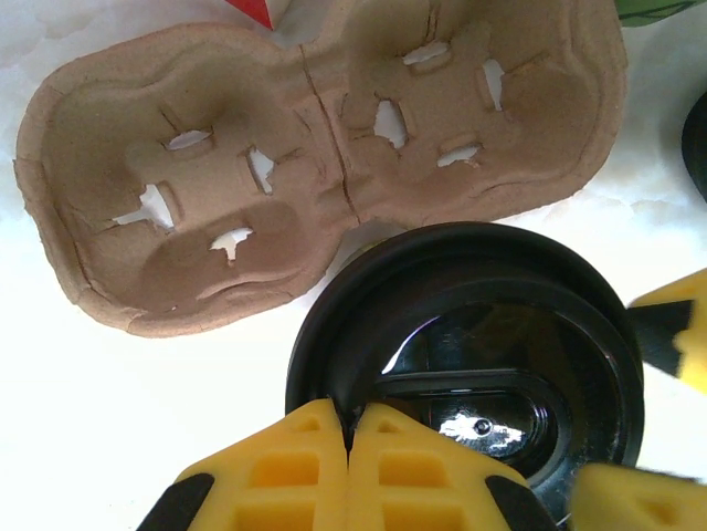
Query: what is distance of the pulp cup carrier near (221,221) to the camera
1. 0.198 meters
2. 0.056 meters
3. 0.371 meters
4. 0.106 meters
Result: 1
Query: Estimate how far from the lens the takeout coffee near (470,332) is.
1. 0.052 meters
2. 0.096 meters
3. 0.028 meters
Result: 2
Query: Hey, which is nearer the camera, the spot at pixel (236,202) or the spot at pixel (90,193)?
1. the spot at pixel (90,193)
2. the spot at pixel (236,202)
Result: 1
Query: How far does the spot at pixel (535,91) lie from the point of view of this shot?
1. 0.177 meters
2. 0.295 meters
Result: 1
Query: Quick one: the spot at pixel (652,207) or the spot at pixel (201,80), which is farther out from the camera?
1. the spot at pixel (201,80)
2. the spot at pixel (652,207)
Result: 2
Query: Which is the more faraway one, the spot at pixel (46,488) or the spot at pixel (544,68)?
1. the spot at pixel (46,488)
2. the spot at pixel (544,68)
Result: 1
Query: how far between the takeout coffee near (470,332) and the spot at pixel (46,488)
1. 0.061 meters
2. 0.236 meters
3. 0.120 meters
4. 0.463 meters
Result: 2
